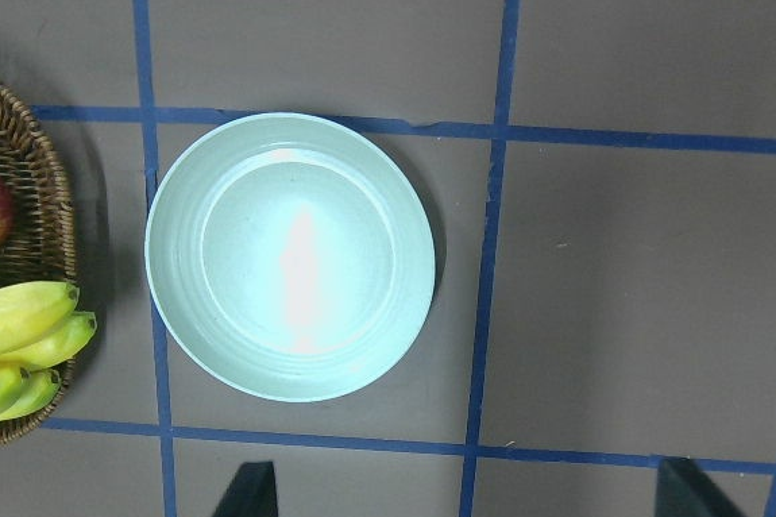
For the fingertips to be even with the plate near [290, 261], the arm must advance 30 cm.
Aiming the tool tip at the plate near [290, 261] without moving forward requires 11 cm to the left and 2 cm up.
